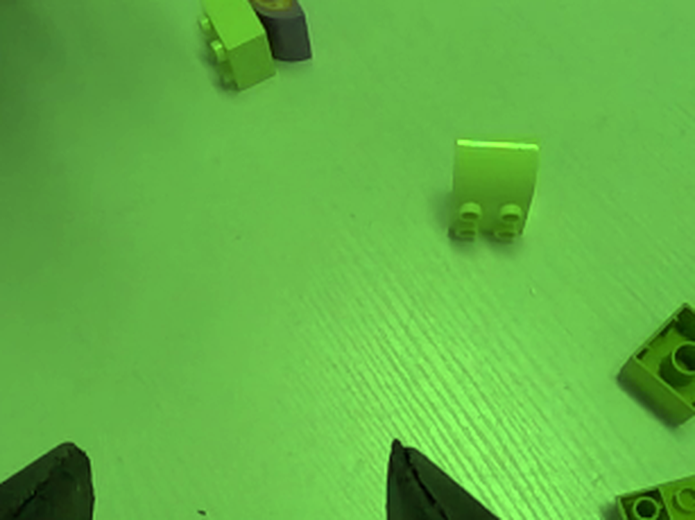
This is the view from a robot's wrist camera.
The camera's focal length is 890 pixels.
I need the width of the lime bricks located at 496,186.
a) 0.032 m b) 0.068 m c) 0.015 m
a)
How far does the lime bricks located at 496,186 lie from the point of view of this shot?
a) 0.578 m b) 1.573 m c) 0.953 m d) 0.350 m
d)
